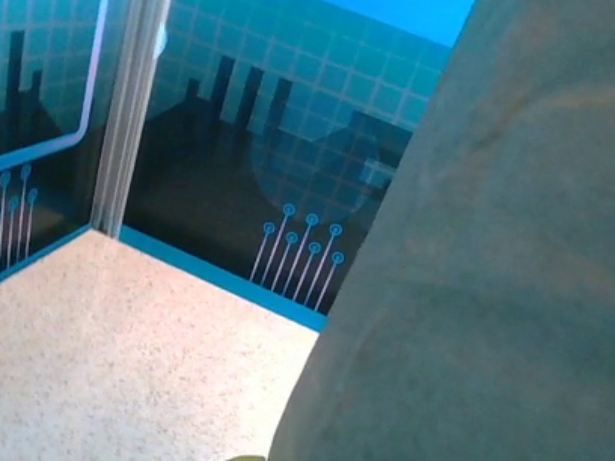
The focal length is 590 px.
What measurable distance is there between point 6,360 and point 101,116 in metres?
0.380

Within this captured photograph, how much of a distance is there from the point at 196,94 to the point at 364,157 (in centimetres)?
25.2

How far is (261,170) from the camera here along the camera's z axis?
2.776 feet

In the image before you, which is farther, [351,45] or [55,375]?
[351,45]

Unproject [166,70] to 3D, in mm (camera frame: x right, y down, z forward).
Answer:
(-200, -226, 831)

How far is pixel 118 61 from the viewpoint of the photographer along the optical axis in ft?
2.635

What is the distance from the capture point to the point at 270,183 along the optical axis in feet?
2.785

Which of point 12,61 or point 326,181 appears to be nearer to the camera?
point 12,61

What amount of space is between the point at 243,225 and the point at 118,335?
272 millimetres

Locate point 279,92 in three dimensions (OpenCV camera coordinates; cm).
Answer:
(-3.9, -18.5, 80.4)

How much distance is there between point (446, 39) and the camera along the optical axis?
735 mm

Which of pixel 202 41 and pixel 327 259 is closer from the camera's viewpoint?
pixel 202 41

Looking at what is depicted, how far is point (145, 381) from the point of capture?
630mm

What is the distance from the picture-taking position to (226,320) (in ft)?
2.574

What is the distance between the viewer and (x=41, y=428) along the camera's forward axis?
525mm

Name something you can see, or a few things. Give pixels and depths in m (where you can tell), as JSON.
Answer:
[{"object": "metal post", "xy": [140, 58], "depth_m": 0.811}, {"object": "table", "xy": [5, 404], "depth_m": 0.534}, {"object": "paper box", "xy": [532, 283]}]

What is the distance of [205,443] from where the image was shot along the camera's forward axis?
1.909ft

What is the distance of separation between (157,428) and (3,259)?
0.318 metres
